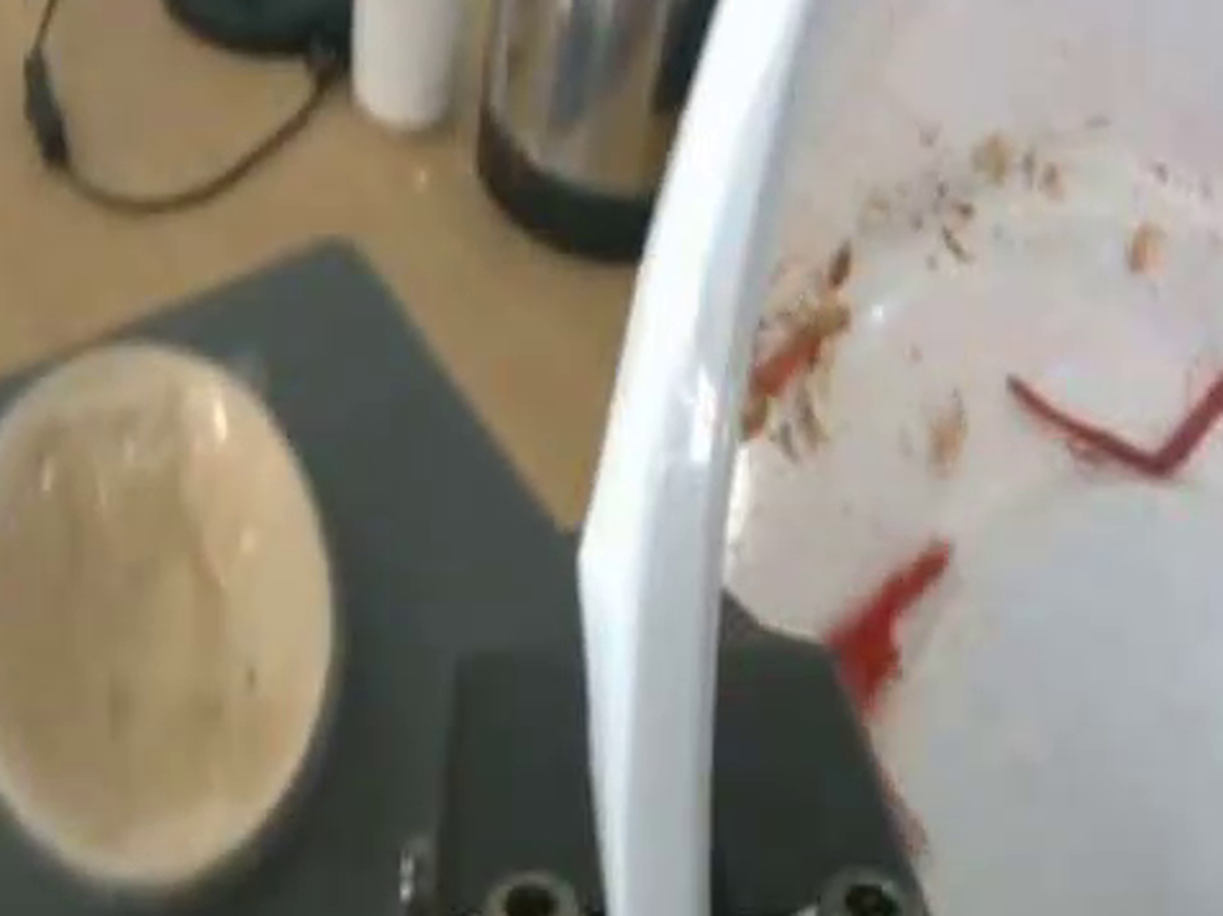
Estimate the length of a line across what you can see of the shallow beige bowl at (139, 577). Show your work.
Actual size ≈ 21.3 cm
Edge pixels: (139, 345), (139, 891)
Apparent size = 891 - 345 = 546 px
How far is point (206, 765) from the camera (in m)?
0.52
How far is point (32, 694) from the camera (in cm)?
50.7
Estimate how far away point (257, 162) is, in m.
0.78
